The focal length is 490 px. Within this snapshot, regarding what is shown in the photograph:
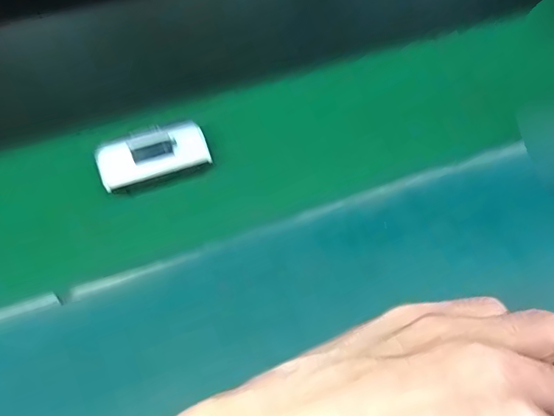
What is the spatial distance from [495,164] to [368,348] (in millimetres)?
221

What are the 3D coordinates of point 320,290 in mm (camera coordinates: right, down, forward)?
(29, 55, 326)

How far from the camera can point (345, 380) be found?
0.597 ft

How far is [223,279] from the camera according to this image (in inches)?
12.43

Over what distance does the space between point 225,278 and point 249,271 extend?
1.6 cm

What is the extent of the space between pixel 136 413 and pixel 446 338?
7.09 inches

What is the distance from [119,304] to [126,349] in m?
0.027

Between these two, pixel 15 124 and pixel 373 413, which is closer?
pixel 373 413

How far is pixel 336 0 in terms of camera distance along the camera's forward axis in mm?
746

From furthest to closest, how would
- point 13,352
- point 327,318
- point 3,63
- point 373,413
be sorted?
point 3,63 > point 327,318 > point 13,352 > point 373,413

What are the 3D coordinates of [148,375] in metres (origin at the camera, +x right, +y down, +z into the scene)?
(-0.074, 0.097, 0.287)

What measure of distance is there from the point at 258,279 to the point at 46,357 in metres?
0.131

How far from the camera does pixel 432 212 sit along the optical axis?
1.106 ft

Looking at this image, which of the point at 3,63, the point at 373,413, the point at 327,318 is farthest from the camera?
the point at 3,63

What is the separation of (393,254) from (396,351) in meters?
0.148

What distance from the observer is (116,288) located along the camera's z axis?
0.993 ft

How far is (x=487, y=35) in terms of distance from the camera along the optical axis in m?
0.425

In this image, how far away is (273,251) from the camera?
1.073 feet

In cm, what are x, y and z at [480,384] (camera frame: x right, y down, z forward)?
(6.9, 6.0, 16.9)

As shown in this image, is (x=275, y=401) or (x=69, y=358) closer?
(x=275, y=401)

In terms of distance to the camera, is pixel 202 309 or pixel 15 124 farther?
pixel 15 124

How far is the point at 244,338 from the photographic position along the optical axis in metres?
0.309

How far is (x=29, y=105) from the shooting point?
0.726 m
